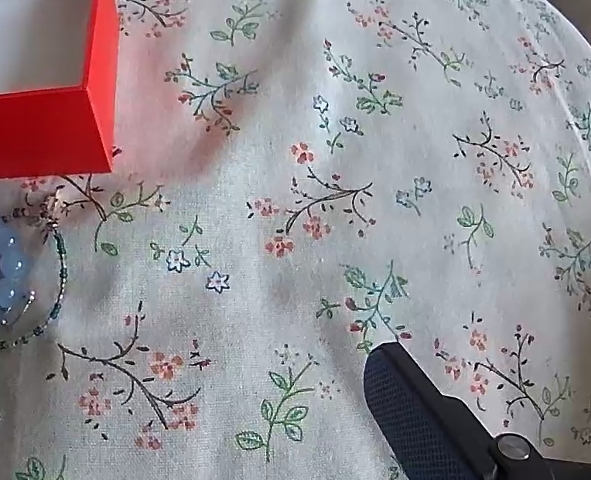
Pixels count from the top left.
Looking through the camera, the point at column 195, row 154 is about 20.3 cm away.
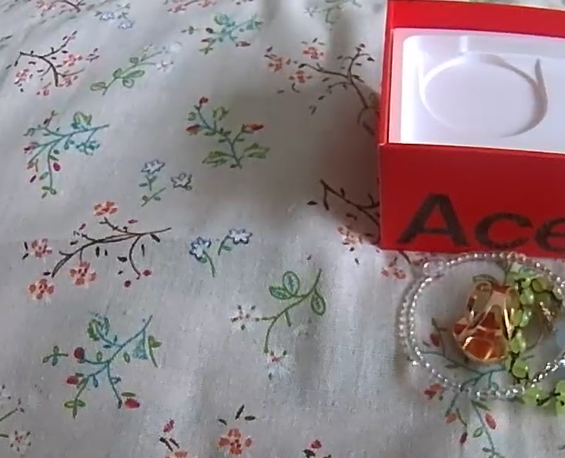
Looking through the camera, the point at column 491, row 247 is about 20.5 cm away.
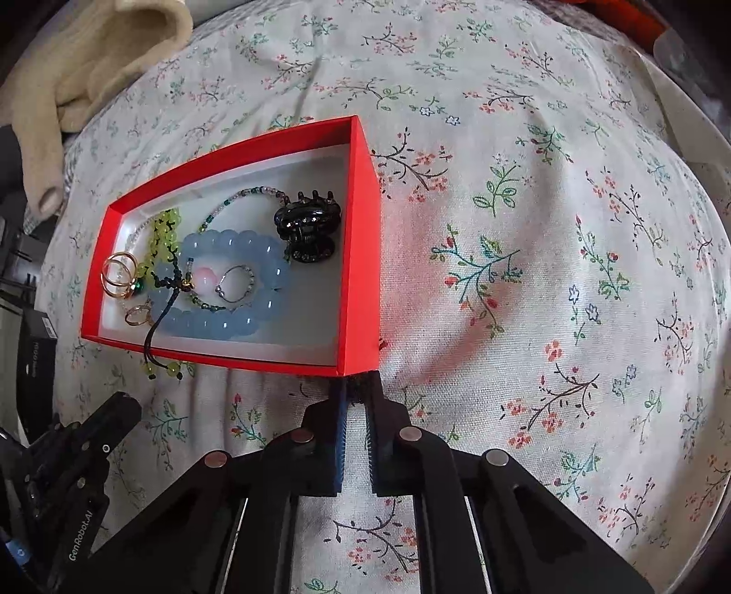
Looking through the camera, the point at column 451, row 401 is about 11.4 cm away.
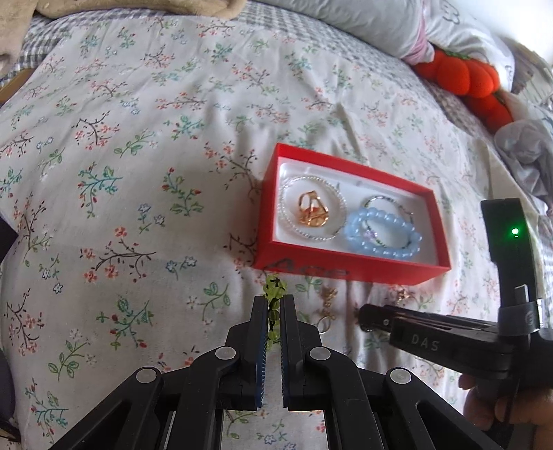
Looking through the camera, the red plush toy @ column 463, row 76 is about 52.1 cm away.
